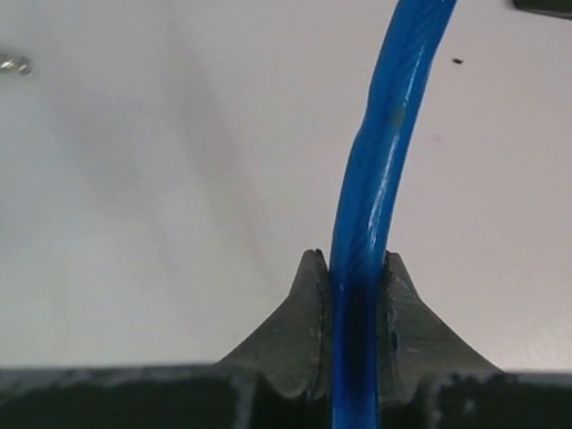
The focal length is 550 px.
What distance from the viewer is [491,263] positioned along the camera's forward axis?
30.7 centimetres

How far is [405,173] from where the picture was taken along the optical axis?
308 mm

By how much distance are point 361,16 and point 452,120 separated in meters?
0.080

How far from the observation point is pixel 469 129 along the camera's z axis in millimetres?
312

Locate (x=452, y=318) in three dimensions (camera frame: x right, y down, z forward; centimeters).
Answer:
(9.4, 5.9, 30.4)

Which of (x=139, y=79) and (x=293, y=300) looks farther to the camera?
(x=139, y=79)

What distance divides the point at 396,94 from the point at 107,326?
234 millimetres

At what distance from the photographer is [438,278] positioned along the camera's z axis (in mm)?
305

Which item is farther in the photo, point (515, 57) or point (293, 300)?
point (515, 57)

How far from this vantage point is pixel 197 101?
307mm

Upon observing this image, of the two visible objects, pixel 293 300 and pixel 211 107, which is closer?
pixel 293 300

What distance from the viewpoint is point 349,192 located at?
113mm

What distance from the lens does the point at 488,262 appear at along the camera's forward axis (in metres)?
0.307

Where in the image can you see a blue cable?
[383,119]

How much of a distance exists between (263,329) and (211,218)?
211 mm

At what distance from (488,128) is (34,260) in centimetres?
25.6

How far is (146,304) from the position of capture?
29.9 centimetres

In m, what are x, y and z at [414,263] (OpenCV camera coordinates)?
(0.072, 0.027, 0.305)
